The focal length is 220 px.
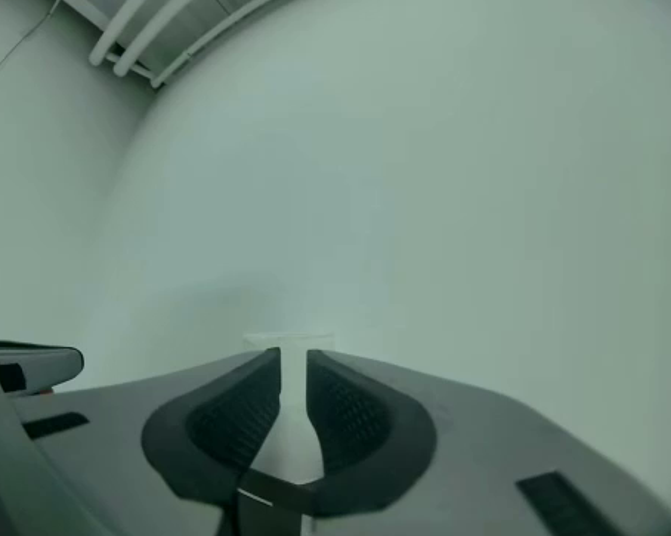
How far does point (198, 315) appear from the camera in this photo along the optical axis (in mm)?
281

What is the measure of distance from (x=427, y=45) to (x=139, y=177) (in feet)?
2.966

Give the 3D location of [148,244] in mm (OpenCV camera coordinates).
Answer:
(-415, -41, 390)

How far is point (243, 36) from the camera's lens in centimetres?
63.9

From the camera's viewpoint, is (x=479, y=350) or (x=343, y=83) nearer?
(x=479, y=350)

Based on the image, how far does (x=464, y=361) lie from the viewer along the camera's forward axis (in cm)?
17.3

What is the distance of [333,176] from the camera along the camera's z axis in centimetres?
26.0

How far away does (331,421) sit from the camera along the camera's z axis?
0.091 m

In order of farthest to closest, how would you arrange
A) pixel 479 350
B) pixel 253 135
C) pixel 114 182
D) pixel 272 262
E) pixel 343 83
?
pixel 114 182, pixel 253 135, pixel 343 83, pixel 272 262, pixel 479 350

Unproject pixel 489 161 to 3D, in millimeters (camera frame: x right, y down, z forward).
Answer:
(164, -102, 199)

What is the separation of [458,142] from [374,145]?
9.7 cm

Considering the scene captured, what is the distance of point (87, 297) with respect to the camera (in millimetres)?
499

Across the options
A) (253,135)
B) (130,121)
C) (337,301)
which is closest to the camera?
(337,301)

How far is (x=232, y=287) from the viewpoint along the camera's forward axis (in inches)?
10.71

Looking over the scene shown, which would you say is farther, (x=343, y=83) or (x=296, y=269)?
(x=343, y=83)

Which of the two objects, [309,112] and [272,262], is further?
[309,112]

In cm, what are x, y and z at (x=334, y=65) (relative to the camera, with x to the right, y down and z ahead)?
(1.6, -37.7, 32.3)

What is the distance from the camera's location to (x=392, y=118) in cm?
25.0

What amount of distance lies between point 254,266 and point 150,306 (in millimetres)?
263

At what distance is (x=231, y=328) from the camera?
25.7cm

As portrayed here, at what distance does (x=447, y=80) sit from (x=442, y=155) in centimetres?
13.8

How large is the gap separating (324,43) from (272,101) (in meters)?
0.208

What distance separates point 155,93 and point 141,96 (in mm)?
160
